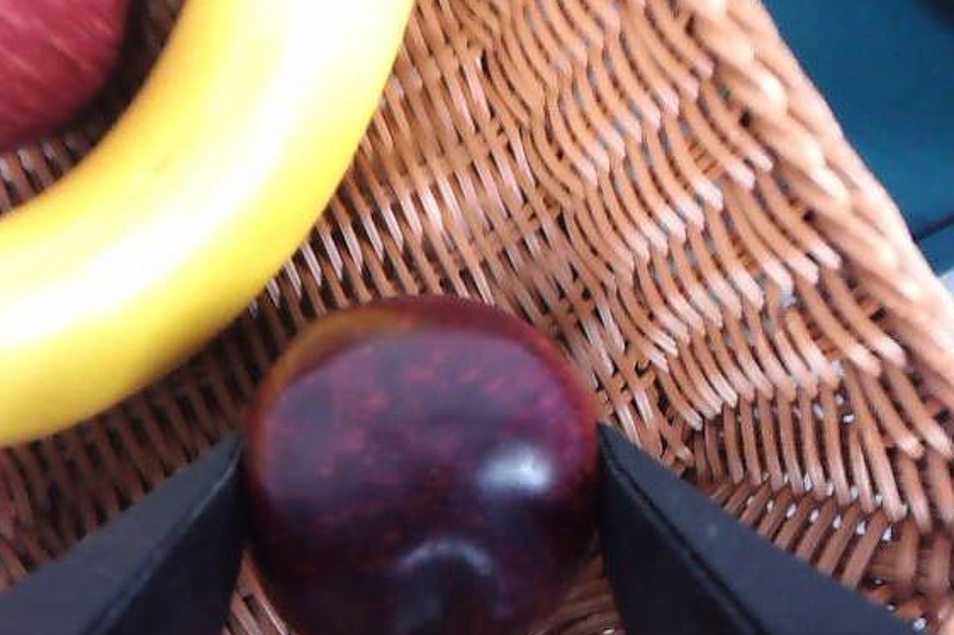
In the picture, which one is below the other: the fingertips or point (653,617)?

Point (653,617)

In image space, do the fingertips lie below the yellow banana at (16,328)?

Yes

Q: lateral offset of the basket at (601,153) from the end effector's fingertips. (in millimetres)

Right: 38mm

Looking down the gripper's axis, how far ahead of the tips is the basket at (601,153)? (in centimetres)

6.2cm

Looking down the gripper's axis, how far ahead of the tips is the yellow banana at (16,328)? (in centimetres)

0.7cm

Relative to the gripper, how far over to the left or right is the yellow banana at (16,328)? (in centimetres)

Left: 6.6cm

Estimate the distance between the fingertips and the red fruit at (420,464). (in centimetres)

2.1cm

